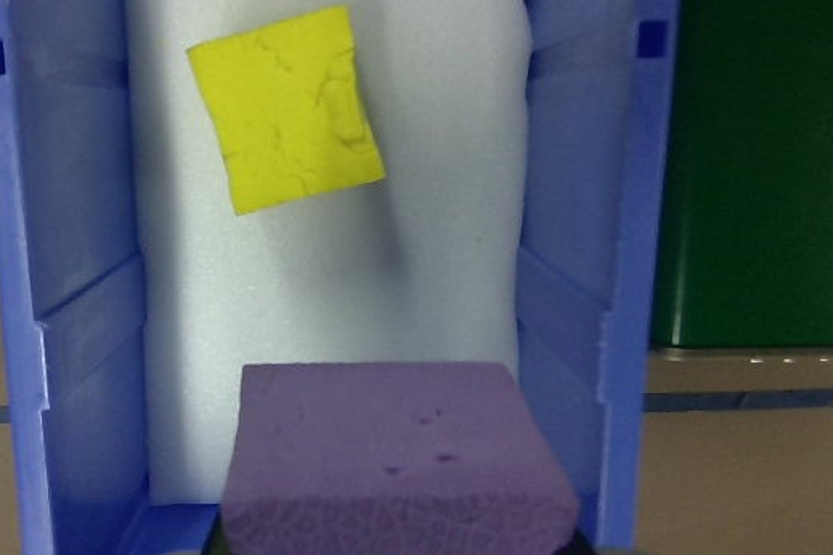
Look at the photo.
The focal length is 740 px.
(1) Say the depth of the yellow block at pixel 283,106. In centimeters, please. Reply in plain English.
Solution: Looking through the camera, the yellow block at pixel 283,106 is about 25.7 centimeters away.
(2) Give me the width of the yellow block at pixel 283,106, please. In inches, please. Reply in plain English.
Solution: For the yellow block at pixel 283,106, the width is 2.0 inches.
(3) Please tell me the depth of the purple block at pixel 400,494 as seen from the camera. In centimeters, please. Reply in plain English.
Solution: From where the picture was taken, the purple block at pixel 400,494 is about 11.4 centimeters away.
